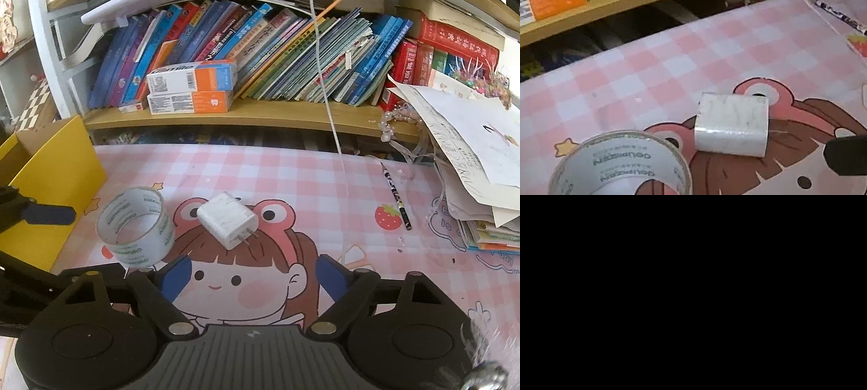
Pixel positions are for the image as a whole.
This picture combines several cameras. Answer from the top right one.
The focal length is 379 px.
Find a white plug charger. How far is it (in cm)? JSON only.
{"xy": [732, 124], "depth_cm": 25.1}
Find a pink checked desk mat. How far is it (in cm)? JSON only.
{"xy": [660, 69], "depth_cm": 34.0}
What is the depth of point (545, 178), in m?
0.27
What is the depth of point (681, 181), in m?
0.23
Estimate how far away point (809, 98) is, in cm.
29.8
